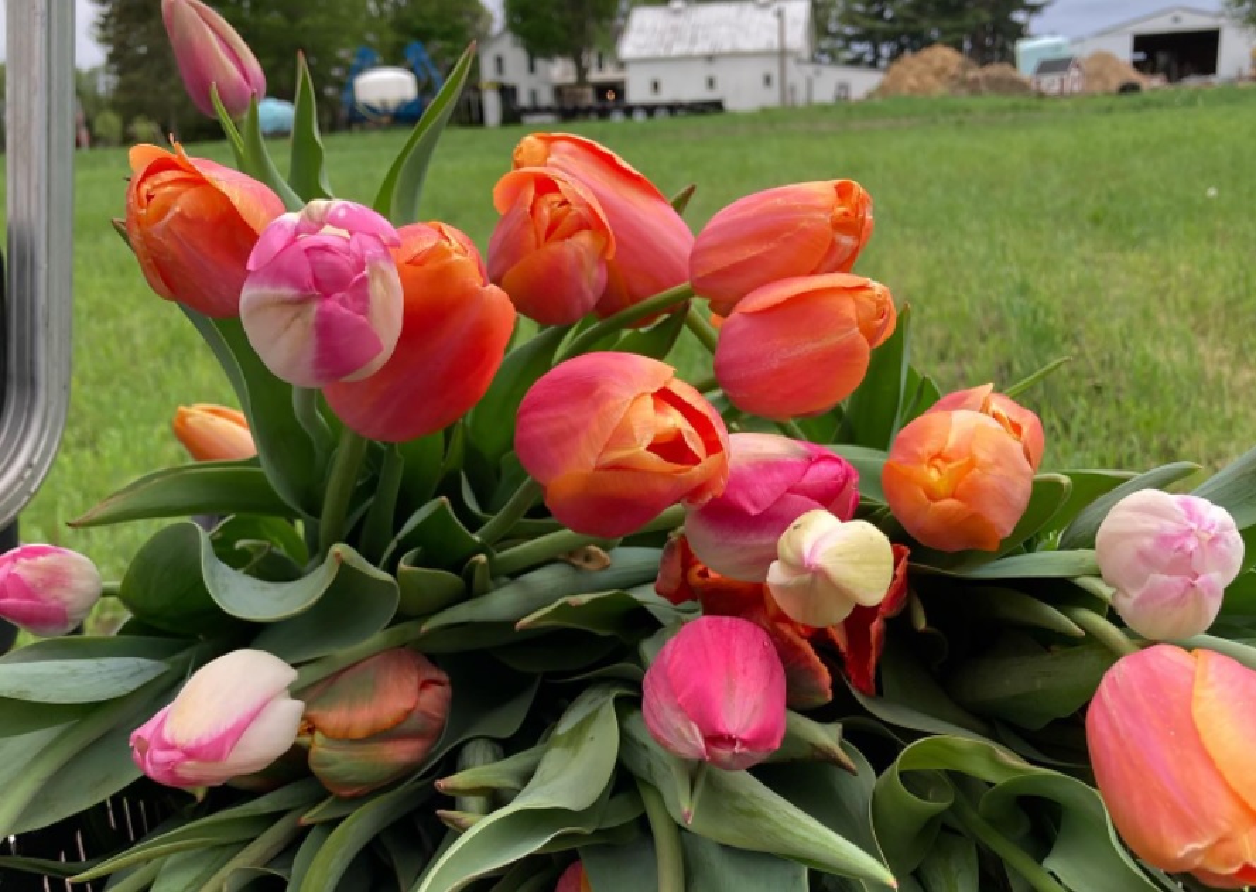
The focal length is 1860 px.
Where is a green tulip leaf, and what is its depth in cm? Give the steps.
Pixel: (191, 495)
Edges: (69, 523), (270, 486)
Size in pixels = sqrt((270 - 69)**2 + (523 - 486)**2) = 204 px
Actual size ~ 8.0 cm
Distance = focal length * actual size / size in pixels = 1860 * 8.0 / 204 = 72.9 cm
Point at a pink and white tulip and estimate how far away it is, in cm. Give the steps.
Pixel: (324, 294)
Edges: (307, 386), (341, 201)
Size in pixels = sqrt((341 - 307)**2 + (386 - 201)**2) = 188 px
Actual size ~ 5.8 cm
Distance = focal length * actual size / size in pixels = 1860 * 5.8 / 188 = 57.4 cm
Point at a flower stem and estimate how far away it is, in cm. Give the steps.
Pixel: (341, 489)
Edges: (324, 554), (355, 431)
Size in pixels = sqrt((355 - 324)**2 + (554 - 431)**2) = 127 px
Actual size ~ 4.7 cm
Distance = focal length * actual size / size in pixels = 1860 * 4.7 / 127 = 68.8 cm
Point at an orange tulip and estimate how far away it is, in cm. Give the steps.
Pixel: (431, 342)
Edges: (389, 441), (471, 243)
Size in pixels = sqrt((471 - 389)**2 + (441 - 243)**2) = 214 px
Actual size ~ 7.1 cm
Distance = focal length * actual size / size in pixels = 1860 * 7.1 / 214 = 61.7 cm
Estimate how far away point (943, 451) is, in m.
0.629
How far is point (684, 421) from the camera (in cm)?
59.1
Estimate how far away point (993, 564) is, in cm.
66.8
